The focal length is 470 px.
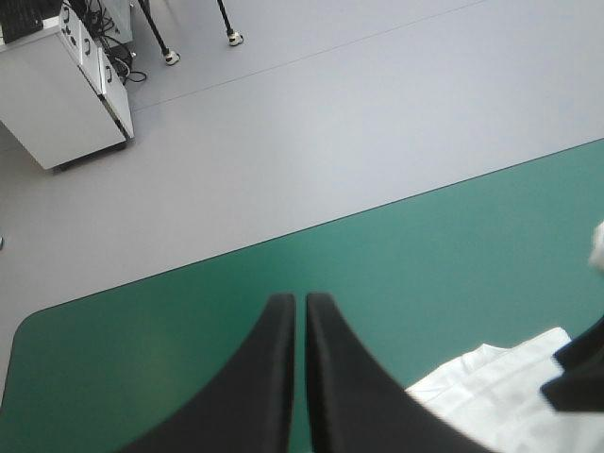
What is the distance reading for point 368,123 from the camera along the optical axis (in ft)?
6.37

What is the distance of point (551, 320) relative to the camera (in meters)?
0.51

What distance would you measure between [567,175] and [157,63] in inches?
93.28

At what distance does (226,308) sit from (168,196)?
1.41 m

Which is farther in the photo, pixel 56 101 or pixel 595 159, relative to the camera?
pixel 56 101

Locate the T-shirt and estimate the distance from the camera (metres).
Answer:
(500, 395), 0.464 metres

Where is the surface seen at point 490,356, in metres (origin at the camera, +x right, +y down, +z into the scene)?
(0.202, 0.161, 0.495)

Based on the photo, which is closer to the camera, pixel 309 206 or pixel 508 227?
pixel 508 227

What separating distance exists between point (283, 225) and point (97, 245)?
744mm

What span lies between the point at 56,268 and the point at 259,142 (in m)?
0.94

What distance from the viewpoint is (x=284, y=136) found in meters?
2.00

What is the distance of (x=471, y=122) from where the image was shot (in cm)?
181.9

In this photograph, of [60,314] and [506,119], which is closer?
[60,314]

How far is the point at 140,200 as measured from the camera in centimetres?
194.2

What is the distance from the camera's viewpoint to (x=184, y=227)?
70.69 inches

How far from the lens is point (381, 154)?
181.4cm

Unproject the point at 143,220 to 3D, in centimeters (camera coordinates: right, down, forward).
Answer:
(-61.5, 6.8, 186.7)

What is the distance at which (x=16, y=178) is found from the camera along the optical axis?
2204mm
